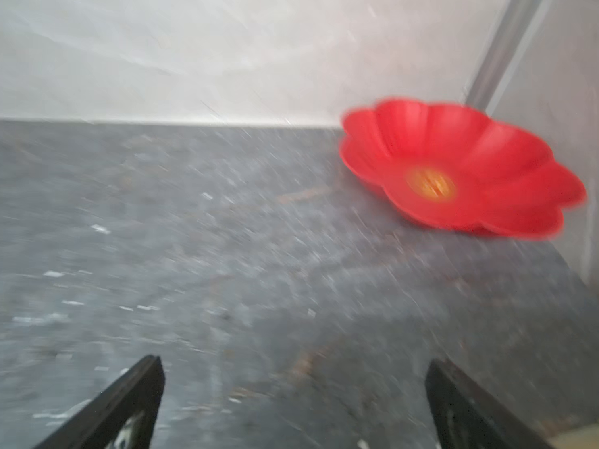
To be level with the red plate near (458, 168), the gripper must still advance 296 mm.
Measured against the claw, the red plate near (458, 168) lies right.
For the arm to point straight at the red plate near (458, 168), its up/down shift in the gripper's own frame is 29 mm down.
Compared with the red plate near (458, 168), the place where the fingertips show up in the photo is lower.
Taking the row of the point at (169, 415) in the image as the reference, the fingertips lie above it.
